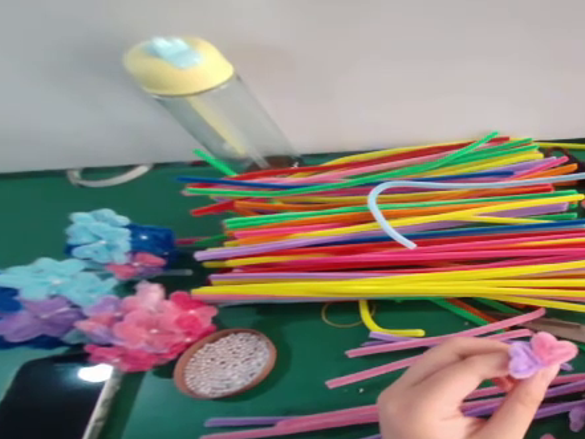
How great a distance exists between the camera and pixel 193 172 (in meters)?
0.620

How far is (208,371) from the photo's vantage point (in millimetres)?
363

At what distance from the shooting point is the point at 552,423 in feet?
0.680

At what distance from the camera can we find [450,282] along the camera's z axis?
0.298 m

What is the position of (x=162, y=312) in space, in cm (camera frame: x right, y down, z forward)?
(-8.6, 9.0, 36.7)

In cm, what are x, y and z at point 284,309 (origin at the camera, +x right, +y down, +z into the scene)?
(-1.1, 9.9, 38.7)

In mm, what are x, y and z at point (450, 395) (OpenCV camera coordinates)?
(55, 94, 153)

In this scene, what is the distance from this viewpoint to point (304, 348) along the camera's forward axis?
1.139ft

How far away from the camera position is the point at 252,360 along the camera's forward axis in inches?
13.85

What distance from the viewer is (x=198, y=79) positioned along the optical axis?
41.4 cm

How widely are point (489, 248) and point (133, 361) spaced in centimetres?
28.3

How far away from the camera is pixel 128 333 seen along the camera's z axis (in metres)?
0.362

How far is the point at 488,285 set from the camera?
0.282 meters
